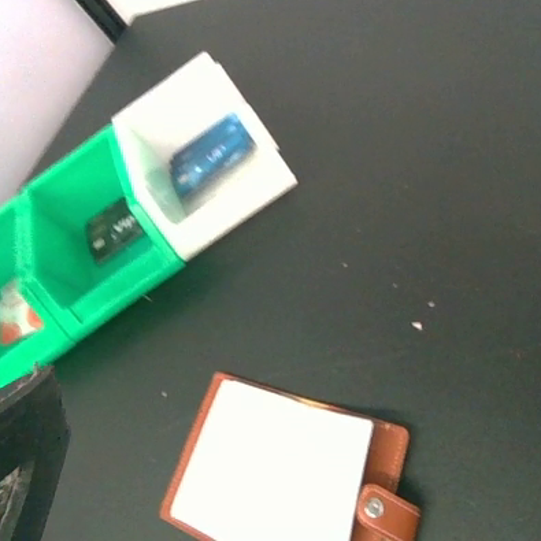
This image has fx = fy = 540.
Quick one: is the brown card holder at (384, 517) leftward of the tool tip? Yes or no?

no

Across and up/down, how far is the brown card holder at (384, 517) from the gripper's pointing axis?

4.0 centimetres to the right, 20.2 centimetres down

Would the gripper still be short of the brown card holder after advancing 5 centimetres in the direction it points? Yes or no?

yes

